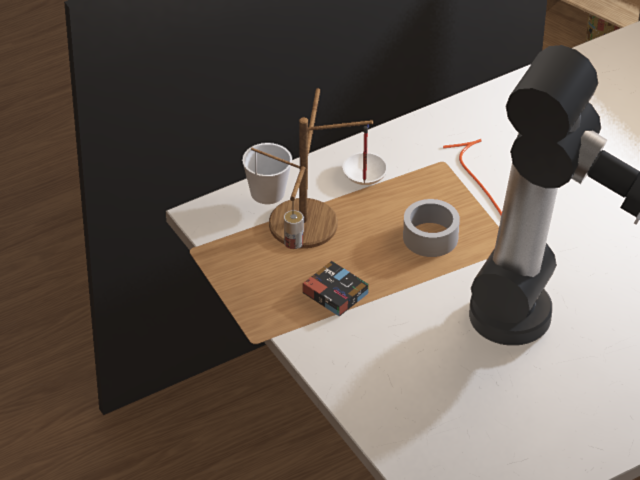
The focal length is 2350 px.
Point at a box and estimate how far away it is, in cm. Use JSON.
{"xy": [335, 288], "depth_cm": 402.9}
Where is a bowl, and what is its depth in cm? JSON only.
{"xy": [373, 172], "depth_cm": 427.4}
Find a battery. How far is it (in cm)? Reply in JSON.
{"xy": [293, 229], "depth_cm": 397.6}
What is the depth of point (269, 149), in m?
4.170
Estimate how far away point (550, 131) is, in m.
3.619
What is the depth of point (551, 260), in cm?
394.6
